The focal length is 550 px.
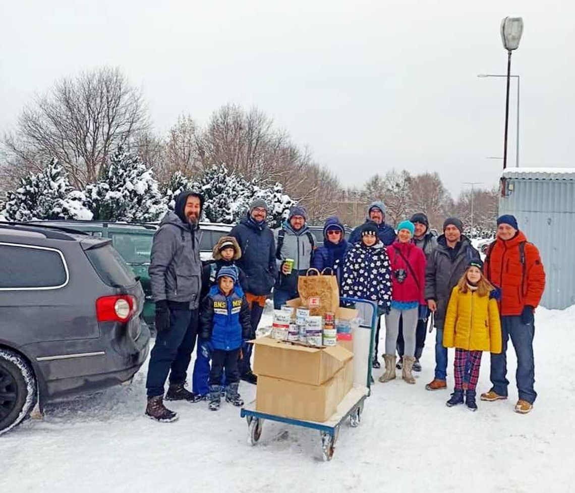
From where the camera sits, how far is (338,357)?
419 cm

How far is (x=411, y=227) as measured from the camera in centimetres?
652

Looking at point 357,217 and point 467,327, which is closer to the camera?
point 467,327

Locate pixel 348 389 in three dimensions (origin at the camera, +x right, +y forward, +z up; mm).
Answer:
(542, 4816, -1261)

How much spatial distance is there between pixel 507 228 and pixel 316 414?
2947 mm

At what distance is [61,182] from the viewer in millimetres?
17625

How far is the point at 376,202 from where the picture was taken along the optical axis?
716 cm

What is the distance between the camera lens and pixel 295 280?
21.1 ft

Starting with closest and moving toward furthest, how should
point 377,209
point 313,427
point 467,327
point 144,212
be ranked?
point 313,427 < point 467,327 < point 377,209 < point 144,212

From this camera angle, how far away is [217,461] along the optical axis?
13.2 ft

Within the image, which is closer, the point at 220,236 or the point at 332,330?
the point at 332,330

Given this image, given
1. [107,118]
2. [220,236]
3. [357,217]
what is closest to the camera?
[220,236]

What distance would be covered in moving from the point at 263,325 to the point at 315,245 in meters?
3.50

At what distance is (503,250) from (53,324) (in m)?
4.40

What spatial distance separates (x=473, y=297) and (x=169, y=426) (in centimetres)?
321

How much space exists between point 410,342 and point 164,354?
2.91m

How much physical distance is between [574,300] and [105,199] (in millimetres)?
14262

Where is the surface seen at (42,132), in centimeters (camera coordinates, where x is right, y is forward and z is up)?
(-1388, 3089, 643)

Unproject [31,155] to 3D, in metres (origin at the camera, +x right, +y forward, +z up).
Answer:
(-14.64, 31.17, 5.19)

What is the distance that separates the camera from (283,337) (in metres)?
4.33

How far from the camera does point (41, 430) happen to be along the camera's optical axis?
4.48 meters

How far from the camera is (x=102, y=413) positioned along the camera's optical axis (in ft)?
16.2
